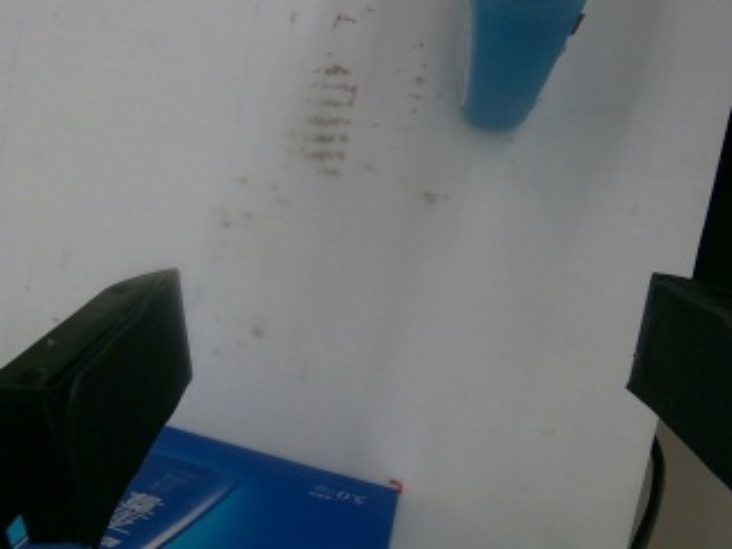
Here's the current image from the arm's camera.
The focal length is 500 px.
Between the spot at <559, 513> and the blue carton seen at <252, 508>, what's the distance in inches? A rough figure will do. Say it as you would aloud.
Seven inches.
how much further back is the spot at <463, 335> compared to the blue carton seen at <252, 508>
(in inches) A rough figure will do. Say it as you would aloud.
Two inches.
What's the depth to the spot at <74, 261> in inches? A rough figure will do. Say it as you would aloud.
Fourteen inches.
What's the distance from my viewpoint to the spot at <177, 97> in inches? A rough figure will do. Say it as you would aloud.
Thirteen inches.
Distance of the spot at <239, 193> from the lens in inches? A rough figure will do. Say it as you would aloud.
Thirteen inches.
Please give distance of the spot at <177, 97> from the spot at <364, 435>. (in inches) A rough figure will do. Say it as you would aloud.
Ten inches.
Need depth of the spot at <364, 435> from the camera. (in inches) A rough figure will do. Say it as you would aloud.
Thirteen inches.
